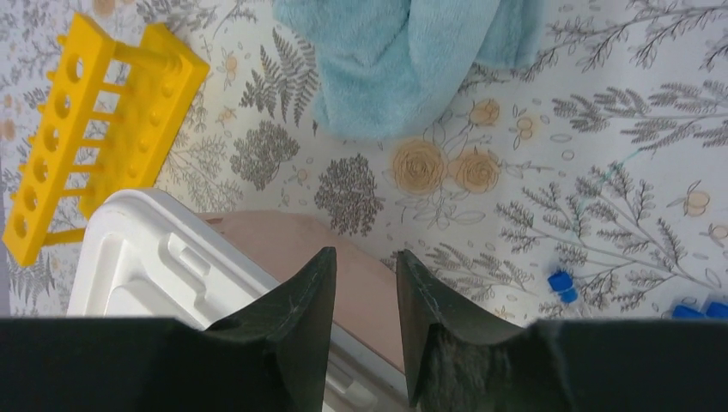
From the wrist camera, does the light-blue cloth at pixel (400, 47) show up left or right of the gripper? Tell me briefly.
Right, as far as I can tell.

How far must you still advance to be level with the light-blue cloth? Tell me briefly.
Roughly 15.7 cm ahead of the tips.

